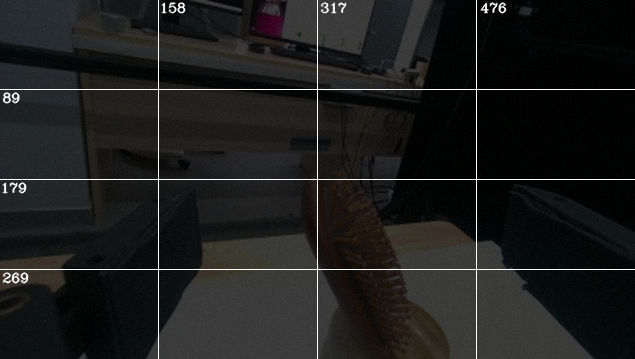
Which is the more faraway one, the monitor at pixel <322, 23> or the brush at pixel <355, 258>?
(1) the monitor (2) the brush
(1)
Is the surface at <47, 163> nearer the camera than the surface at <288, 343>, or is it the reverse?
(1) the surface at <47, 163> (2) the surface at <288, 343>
(2)
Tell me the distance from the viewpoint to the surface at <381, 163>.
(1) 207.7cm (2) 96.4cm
(1)
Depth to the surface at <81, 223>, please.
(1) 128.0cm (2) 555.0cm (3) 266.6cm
(1)
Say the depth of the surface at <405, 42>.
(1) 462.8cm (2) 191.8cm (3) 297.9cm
(1)
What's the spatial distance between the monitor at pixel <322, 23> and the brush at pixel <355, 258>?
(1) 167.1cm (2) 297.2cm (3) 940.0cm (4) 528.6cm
(1)
